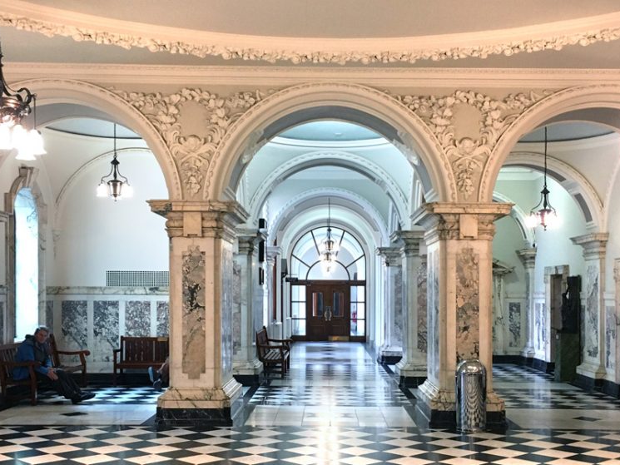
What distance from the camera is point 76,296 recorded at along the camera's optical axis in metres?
14.2

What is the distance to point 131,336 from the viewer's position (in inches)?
555

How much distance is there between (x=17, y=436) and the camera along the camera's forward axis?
8978 mm

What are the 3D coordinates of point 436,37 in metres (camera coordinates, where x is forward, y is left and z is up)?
(9.02, -1.36, 2.09)

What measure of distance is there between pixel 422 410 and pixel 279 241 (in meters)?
14.8

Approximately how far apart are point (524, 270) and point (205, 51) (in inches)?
486

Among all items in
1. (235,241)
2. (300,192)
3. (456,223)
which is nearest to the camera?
(456,223)

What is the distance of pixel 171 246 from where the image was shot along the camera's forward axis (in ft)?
31.7

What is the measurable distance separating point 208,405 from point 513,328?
454 inches

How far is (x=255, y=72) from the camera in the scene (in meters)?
9.66

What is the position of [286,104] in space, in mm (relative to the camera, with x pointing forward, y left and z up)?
(9730, 268, 1478)

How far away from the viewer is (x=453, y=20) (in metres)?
8.42

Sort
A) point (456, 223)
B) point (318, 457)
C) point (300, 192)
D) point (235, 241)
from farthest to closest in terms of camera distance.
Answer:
point (300, 192), point (235, 241), point (456, 223), point (318, 457)

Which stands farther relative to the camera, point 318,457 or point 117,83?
point 117,83

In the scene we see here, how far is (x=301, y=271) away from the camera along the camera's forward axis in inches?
1421

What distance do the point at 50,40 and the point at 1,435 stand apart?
164 inches

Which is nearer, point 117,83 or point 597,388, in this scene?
point 117,83

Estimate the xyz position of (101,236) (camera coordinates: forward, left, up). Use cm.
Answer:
(1448, 355, -7)

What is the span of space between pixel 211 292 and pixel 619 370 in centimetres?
671

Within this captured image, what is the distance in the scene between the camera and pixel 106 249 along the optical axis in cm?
1445

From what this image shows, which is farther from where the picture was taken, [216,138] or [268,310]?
[268,310]

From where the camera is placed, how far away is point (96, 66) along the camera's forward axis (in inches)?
378

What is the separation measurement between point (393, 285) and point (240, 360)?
4681 millimetres
